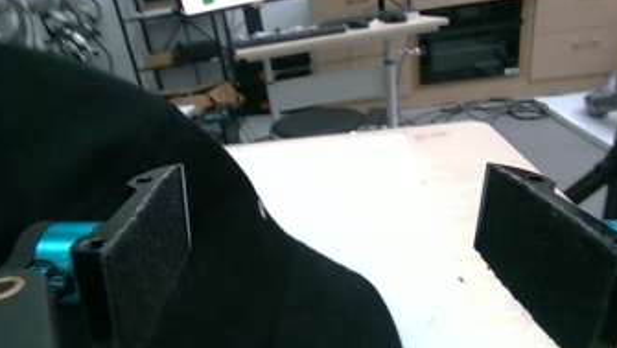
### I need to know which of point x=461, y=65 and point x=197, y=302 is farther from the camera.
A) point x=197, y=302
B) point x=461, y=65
B)

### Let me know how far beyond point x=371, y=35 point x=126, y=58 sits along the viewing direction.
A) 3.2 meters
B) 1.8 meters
B)

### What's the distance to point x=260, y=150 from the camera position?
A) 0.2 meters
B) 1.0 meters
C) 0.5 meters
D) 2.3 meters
C)

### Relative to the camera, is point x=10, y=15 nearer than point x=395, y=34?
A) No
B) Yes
A)

